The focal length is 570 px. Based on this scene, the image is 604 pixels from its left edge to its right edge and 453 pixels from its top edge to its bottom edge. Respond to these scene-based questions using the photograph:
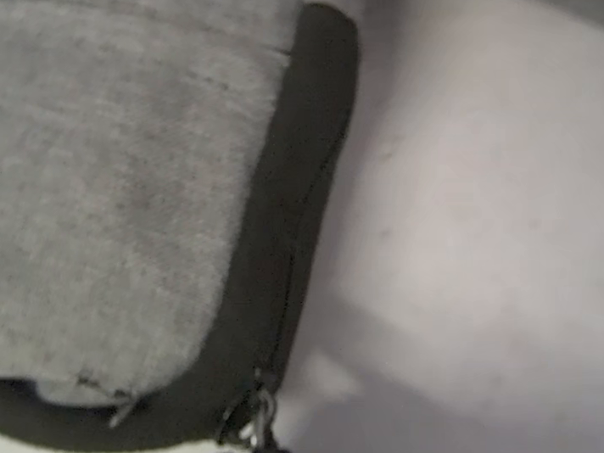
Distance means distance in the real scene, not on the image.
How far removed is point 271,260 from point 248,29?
1.46 inches

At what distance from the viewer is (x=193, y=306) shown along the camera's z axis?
96 mm

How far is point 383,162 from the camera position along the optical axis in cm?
11.3

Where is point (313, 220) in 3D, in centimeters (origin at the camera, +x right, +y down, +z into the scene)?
(0.1, -0.1, 10.3)

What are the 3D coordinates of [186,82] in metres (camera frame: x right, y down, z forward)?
(-0.020, -0.023, 0.095)

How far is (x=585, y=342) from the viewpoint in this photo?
0.327ft

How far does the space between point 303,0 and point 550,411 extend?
75mm

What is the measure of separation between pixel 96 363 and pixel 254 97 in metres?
0.050

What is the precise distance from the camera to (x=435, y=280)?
0.356 ft

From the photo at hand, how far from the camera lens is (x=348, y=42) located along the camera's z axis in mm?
97

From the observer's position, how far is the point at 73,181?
0.322 feet

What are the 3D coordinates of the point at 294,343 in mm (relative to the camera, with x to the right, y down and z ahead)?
(-2, 20, 114)

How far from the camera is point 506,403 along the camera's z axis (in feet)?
0.335

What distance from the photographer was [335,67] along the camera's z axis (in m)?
0.097

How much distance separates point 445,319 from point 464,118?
0.035 m

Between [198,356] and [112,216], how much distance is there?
1.05 inches

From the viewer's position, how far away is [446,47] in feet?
0.367

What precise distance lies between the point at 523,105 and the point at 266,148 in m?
0.048
